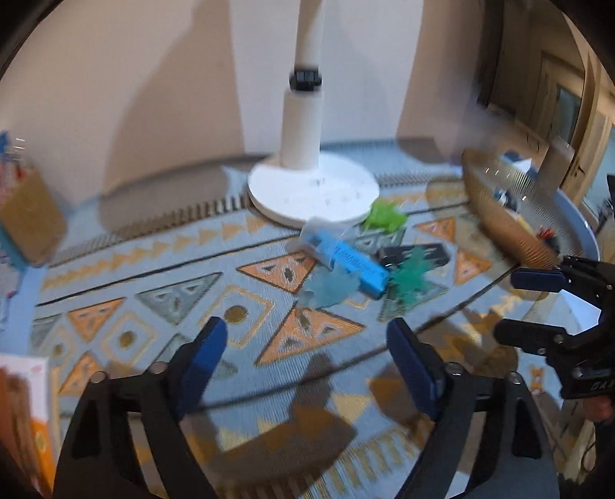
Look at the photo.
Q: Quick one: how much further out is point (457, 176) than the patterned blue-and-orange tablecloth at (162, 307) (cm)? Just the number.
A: 20.1
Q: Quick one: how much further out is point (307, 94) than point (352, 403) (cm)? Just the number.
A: 7.6
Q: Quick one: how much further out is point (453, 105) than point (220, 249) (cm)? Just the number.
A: 12.8
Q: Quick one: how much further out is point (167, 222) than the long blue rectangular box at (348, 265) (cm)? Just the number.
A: 4.1
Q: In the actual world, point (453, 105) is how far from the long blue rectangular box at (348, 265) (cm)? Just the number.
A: 44.6
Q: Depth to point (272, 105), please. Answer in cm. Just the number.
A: 27.3
